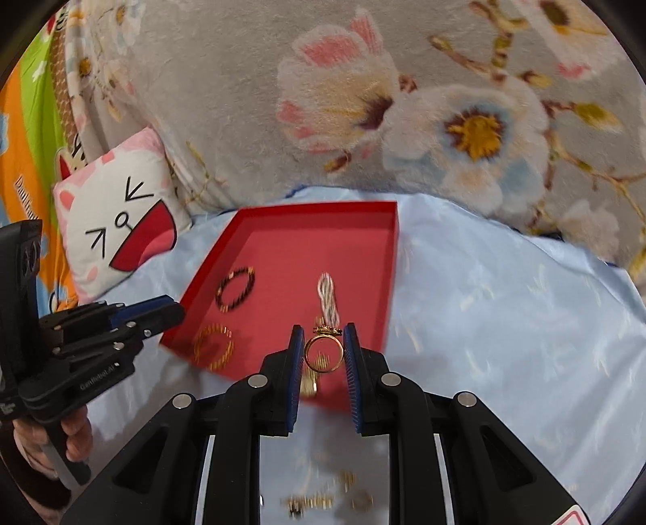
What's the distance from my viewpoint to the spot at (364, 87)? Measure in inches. 8.8
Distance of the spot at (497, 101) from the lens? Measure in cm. 16.4
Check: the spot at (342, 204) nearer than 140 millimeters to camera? No
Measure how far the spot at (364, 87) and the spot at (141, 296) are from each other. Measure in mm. 499
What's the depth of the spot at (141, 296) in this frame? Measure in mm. 385
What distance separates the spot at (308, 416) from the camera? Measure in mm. 203
